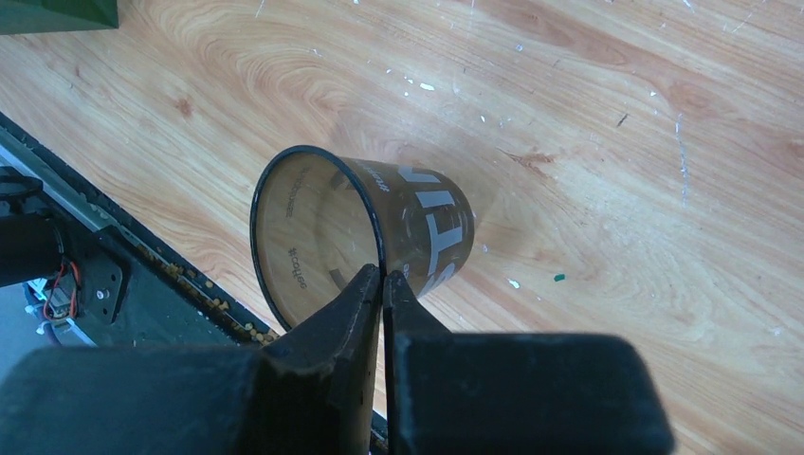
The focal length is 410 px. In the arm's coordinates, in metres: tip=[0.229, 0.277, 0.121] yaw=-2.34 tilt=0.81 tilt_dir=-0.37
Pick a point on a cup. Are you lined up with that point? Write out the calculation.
Cup: pixel (347, 212)
Going straight down, the gripper lands at: (381, 274)
Gap right in the image ≈ -0.039 m
Gap up in the image ≈ 0.017 m
Image right, in the arm's axes = (cos(yaw), sin(yaw)) = (cos(-2.34), sin(-2.34)) = (-0.696, -0.718)
Image up, in the arm's axes = (-sin(yaw), cos(yaw)) = (0.718, -0.696)
Move = gap right × image right + gap up × image up = -0.039 × (-0.696, -0.718) + 0.017 × (0.718, -0.696) = (0.039, 0.016) m
Target = tip + move = (0.229, 0.277) + (0.039, 0.016) = (0.268, 0.293) m
Length of the move = √(0.039² + 0.016²) = 0.042 m
Lined up (within 0.02 m)? 0.042 ≥ 0.02, so no
